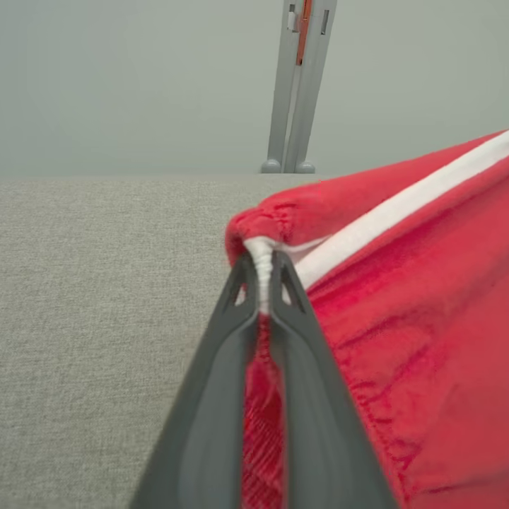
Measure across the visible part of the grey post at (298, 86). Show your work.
True size: about 7.9 cm
Opposite edges: (275, 83), (319, 89)
Size in the image = sqrt((319 - 275)^2 + (89 - 83)^2) = 44 px
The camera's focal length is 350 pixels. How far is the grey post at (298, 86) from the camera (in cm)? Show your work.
Distance = focal length * true size / size in the image = 350 * 7.9 / 44 = 62.8 cm
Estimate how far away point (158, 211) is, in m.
0.298
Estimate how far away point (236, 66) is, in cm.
57.5
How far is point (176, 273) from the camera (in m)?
0.237
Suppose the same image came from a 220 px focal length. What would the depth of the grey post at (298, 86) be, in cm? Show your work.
Distance = focal length * true size / size in the image = 220 * 7.9 / 44 = 39.5 cm
